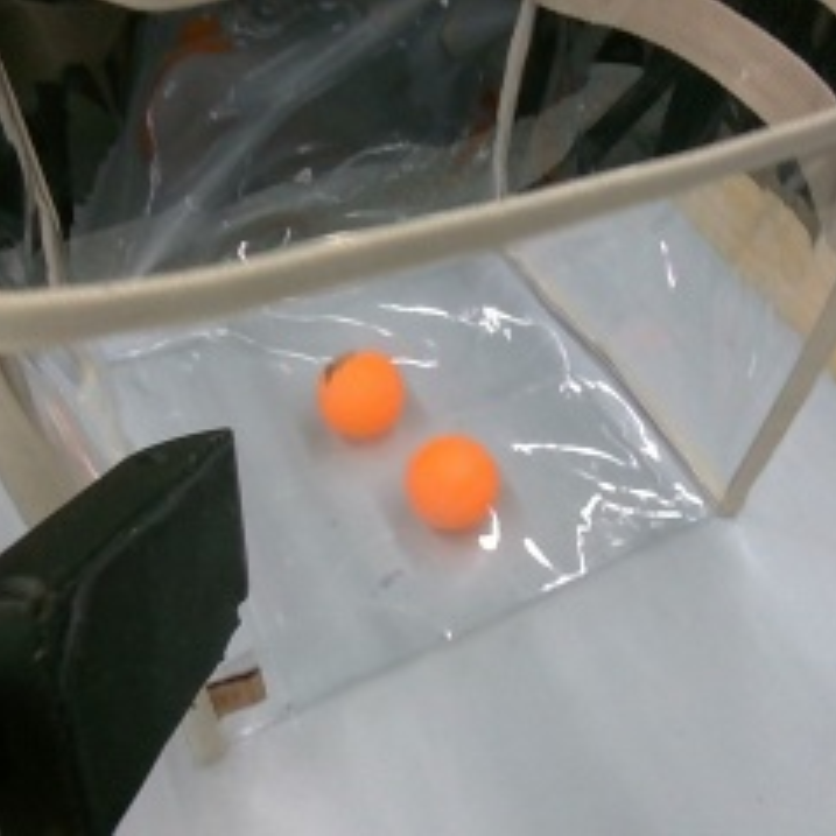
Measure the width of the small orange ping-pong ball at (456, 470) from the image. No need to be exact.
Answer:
approx. 4 centimeters
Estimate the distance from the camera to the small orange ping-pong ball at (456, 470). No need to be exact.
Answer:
approx. 33 centimeters
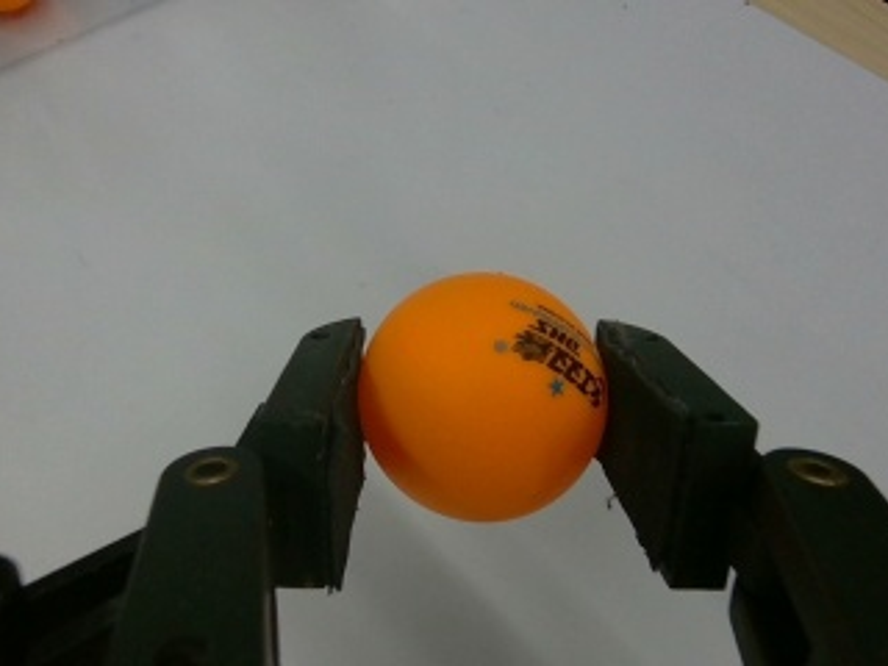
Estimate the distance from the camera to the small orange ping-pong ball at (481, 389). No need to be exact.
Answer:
approx. 7 centimeters
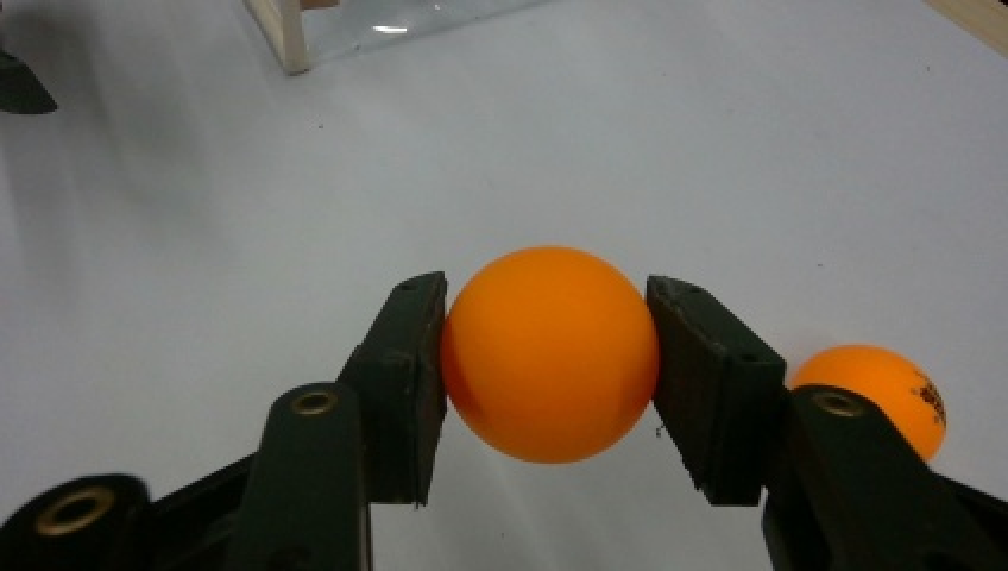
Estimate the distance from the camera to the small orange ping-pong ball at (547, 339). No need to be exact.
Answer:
approx. 8 centimeters
